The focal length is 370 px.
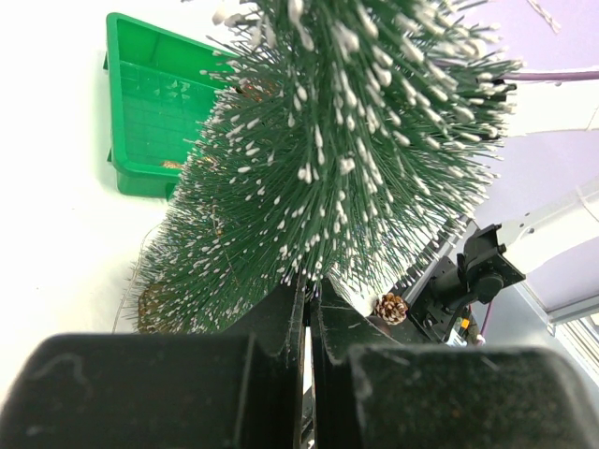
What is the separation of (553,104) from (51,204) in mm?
505

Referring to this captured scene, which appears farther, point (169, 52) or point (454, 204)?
point (169, 52)

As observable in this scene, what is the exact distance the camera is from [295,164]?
4.52 inches

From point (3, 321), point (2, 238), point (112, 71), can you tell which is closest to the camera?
point (3, 321)

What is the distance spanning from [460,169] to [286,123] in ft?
0.179

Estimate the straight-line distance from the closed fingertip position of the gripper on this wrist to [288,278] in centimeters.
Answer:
2.8

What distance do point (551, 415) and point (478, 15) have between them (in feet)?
2.747

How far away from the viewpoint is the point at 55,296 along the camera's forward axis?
1.026 feet

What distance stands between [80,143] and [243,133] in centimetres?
35.8

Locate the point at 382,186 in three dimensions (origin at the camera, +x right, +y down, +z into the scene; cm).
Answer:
(2.3, -1.2, 10.9)

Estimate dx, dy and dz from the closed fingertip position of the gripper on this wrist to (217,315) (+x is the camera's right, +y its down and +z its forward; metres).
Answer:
(-0.040, 0.021, 0.013)

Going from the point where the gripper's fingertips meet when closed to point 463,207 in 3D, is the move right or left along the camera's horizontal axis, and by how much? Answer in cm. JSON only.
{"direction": "right", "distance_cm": 5.1}

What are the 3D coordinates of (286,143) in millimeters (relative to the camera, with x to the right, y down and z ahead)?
(-5, -26, 115)

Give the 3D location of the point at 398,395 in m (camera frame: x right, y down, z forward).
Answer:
(0.008, 0.014, 0.030)

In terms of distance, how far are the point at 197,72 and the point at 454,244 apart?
57.2cm

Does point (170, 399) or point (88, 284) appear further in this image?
point (88, 284)

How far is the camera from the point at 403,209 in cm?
11.8

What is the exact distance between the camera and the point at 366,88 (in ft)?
0.293

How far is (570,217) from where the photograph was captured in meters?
0.441

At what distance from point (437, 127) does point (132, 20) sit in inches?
19.39

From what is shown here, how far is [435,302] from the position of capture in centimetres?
59.4

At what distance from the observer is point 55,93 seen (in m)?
0.413

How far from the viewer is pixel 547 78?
36.6 cm

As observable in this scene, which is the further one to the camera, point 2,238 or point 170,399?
point 2,238

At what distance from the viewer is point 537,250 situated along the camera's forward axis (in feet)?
1.567

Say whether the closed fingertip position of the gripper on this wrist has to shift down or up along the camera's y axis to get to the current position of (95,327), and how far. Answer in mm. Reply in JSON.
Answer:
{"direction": "down", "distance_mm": 71}

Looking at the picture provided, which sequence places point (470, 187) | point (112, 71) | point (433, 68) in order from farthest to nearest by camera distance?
point (112, 71) → point (470, 187) → point (433, 68)
